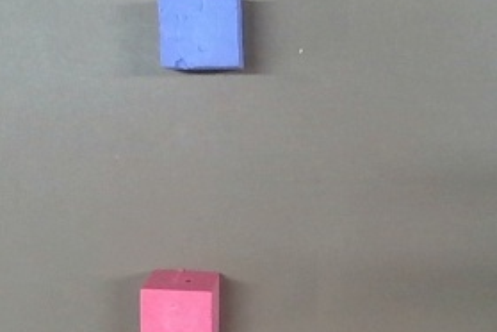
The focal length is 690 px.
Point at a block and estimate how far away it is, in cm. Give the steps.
Pixel: (202, 20)
Edge pixels: (161, 29), (241, 29)
Size in pixels = 241 − 161 = 80 px
Actual size ≈ 6.2 cm
Depth = focal length × actual size ÷ size in pixels = 690 × 6.2 ÷ 80 = 53.5 cm
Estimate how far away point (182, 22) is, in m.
0.529
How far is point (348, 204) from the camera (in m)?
0.606
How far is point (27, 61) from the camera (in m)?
0.595
